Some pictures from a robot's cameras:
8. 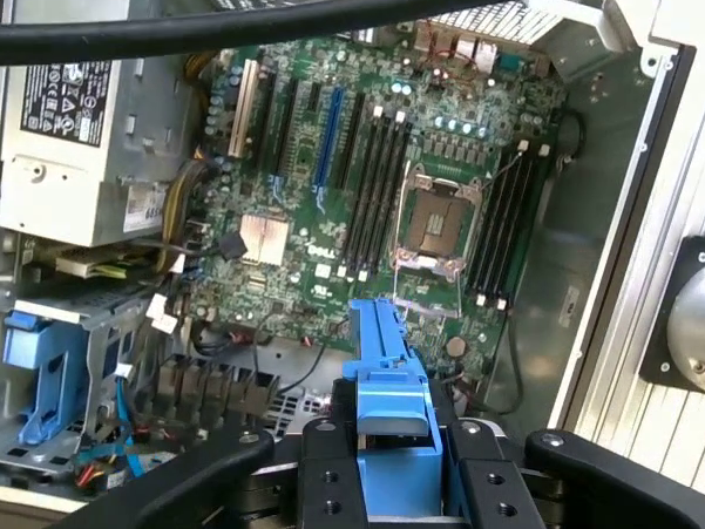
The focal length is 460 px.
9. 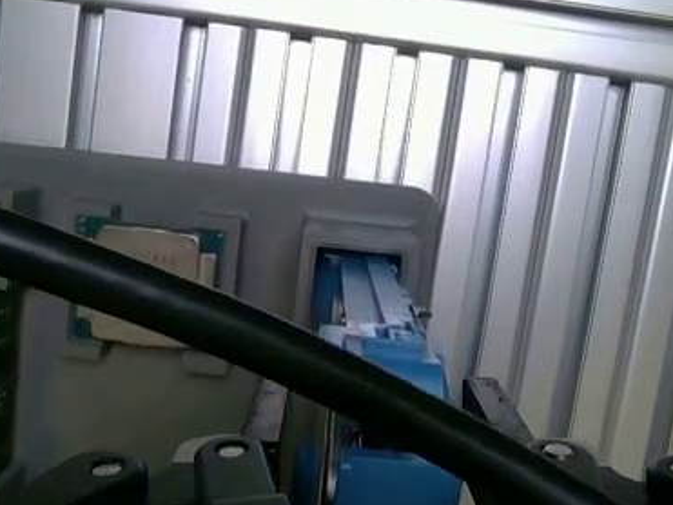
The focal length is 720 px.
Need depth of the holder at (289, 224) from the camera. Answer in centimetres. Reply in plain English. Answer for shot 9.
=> Its depth is about 26.2 centimetres.
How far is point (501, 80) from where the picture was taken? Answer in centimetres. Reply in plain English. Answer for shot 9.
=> I'd say 26.5 centimetres.
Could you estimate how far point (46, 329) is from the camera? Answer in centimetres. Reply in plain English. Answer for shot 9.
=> Depth: 27.1 centimetres.
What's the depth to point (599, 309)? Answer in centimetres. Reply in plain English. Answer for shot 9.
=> Point (599, 309) sits about 27.4 centimetres away.
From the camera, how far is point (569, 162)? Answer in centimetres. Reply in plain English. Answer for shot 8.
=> It's about 40.7 centimetres away.
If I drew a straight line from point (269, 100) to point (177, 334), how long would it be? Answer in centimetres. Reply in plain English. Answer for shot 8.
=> Looks like 24.7 centimetres.
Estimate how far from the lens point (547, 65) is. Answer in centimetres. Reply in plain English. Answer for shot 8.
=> Looks like 40.9 centimetres.
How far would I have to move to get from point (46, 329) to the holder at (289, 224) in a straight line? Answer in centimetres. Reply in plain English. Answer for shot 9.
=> That's roughly 10.2 centimetres.
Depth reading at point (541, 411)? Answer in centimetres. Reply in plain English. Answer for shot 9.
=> Close to 28.0 centimetres.
